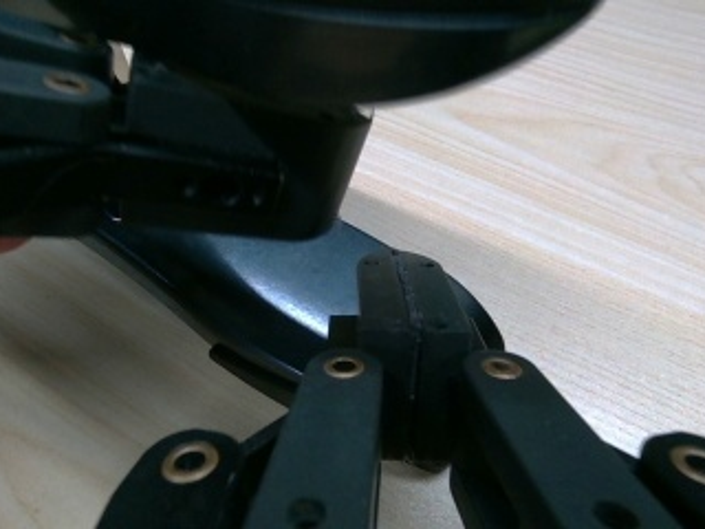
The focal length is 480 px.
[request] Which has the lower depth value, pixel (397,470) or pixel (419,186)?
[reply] Pixel (397,470).
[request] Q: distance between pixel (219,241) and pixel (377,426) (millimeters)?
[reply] 74 millimeters.
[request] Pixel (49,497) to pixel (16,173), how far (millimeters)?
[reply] 85 millimeters.
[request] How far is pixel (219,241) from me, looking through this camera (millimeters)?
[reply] 123 millimeters.
